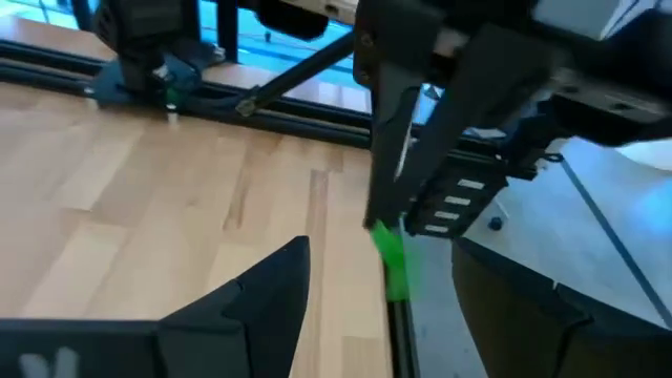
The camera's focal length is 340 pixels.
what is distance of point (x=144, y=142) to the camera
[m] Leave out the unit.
0.448

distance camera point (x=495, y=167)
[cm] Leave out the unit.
56.4

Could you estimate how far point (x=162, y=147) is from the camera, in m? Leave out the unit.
0.449

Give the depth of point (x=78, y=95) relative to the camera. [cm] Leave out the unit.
47.6

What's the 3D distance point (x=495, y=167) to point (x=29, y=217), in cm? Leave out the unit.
62.0

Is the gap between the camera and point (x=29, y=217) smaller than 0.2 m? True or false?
false

